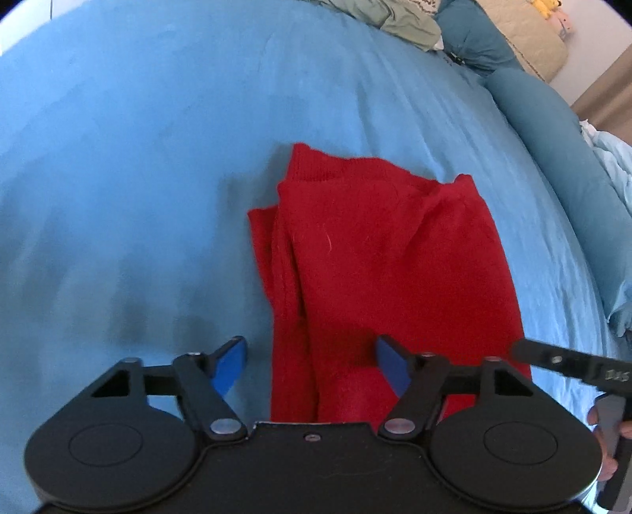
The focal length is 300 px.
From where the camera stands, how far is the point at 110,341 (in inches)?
4.64

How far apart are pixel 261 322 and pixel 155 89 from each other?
22.9 centimetres

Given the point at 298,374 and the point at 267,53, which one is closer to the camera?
the point at 298,374

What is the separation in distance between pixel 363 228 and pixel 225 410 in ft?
0.480

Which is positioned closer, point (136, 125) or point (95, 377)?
point (95, 377)

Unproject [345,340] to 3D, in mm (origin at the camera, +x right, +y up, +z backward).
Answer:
(16, -32, -151)

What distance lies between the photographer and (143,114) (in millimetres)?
179

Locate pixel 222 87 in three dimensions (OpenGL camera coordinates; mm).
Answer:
(-90, 184, -227)

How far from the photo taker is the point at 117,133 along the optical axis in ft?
0.534

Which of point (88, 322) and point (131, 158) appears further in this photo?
point (131, 158)

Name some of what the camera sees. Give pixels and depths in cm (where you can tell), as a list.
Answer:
- beige pillow (521, 35)
- blue bedsheet (138, 178): 15.9 cm
- green garment (395, 19)
- red knit garment (379, 253): 18.2 cm

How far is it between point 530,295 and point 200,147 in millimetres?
379

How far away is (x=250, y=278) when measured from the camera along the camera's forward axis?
164 millimetres

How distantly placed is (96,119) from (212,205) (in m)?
0.138

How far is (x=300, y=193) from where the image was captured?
0.596 ft

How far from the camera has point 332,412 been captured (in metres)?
0.133

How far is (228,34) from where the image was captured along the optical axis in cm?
28.6

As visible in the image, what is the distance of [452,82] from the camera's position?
58.8cm
